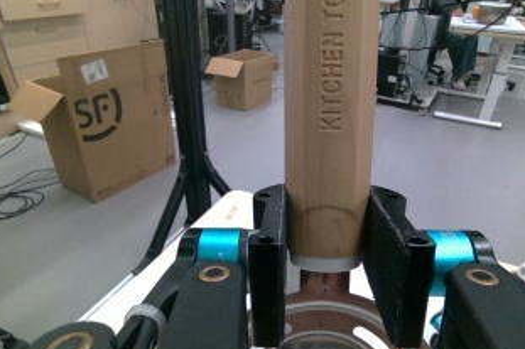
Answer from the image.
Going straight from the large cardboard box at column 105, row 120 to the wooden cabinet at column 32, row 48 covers 122.1 cm.
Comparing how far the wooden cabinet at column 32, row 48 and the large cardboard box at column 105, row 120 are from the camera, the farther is the wooden cabinet.
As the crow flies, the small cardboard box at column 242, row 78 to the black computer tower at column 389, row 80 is 125.4 cm.
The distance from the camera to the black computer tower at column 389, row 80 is 309.7 cm.
